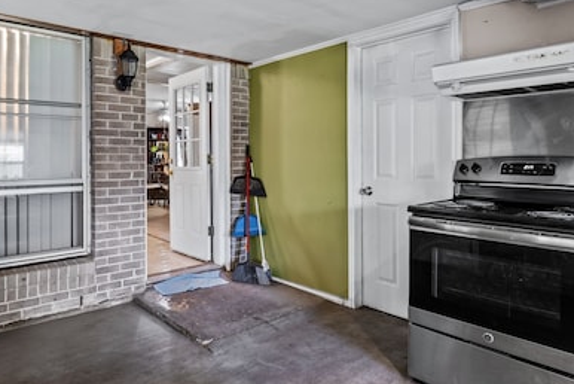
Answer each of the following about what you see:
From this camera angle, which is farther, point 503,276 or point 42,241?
point 42,241

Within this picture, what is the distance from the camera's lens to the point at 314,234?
3979 mm

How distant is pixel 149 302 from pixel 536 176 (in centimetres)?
291

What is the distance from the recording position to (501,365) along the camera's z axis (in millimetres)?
2169

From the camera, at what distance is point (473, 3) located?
9.15 ft

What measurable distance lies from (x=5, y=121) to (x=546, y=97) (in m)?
3.61

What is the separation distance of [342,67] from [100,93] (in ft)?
6.76

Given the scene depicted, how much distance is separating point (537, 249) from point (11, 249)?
3.38m

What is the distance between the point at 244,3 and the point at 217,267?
2.73 meters

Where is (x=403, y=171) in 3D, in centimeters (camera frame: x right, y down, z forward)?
(87, -16, 335)

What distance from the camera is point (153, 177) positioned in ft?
35.3

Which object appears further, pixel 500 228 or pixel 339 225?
pixel 339 225

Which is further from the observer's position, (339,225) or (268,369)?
(339,225)

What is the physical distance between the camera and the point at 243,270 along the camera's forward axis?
4235 mm

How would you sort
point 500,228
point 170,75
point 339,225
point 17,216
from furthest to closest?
1. point 170,75
2. point 339,225
3. point 17,216
4. point 500,228

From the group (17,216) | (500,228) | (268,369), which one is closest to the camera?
(500,228)

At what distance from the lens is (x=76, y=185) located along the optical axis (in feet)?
11.0

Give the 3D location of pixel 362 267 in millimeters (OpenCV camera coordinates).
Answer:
(607, 619, 3686)

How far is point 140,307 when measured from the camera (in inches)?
139

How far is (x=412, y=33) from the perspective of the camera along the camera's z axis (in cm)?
321

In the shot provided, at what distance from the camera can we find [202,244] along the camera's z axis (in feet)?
15.3

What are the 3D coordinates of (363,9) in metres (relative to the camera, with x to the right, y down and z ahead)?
(0.52, -1.26, 2.93)

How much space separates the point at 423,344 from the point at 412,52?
2052 mm
